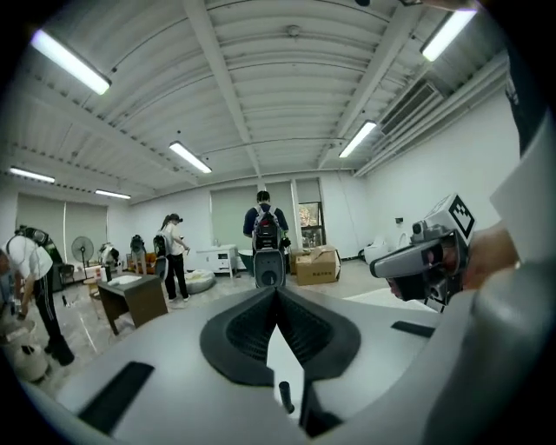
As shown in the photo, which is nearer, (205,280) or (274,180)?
(205,280)

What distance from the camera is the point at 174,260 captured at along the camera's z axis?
5.971 feet

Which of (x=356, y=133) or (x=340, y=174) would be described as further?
(x=340, y=174)

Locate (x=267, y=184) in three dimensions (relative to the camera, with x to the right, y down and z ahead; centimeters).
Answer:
(-20.5, -113.8, 365.9)

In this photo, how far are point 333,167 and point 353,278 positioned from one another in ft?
9.270

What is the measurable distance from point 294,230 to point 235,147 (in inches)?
98.32

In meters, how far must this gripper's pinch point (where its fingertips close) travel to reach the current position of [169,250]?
2.421

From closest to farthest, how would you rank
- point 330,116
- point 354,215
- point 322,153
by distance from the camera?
1. point 330,116
2. point 322,153
3. point 354,215

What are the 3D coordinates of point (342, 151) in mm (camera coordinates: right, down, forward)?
(1363, -1449, 2239)

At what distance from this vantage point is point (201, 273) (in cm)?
264.5

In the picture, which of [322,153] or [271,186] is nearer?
[322,153]

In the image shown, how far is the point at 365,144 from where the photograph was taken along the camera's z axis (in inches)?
92.52

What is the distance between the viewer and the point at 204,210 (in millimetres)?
3534

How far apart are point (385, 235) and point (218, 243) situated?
4.536 m

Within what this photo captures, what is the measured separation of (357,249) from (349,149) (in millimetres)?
2657

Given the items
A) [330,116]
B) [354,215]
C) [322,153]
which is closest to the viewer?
[330,116]

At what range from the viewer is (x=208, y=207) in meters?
3.529

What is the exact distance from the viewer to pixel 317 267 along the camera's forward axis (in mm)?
2259

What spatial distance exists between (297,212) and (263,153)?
1750 mm

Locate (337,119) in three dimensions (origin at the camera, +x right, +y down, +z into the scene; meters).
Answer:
(1.049, -1.741, 1.705)

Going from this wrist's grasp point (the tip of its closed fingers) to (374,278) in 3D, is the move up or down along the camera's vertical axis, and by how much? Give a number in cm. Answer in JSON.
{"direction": "down", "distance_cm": 96.5}

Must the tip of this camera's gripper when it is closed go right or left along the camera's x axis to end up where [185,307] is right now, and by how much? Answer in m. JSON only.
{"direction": "left", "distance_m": 1.415}

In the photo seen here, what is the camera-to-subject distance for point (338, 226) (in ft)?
11.271

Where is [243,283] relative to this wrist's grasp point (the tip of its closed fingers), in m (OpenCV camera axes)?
(-0.662, 1.225, 2.518)

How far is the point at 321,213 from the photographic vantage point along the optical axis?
364.4cm

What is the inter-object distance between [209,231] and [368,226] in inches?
179.37

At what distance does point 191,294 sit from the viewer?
210.5 cm
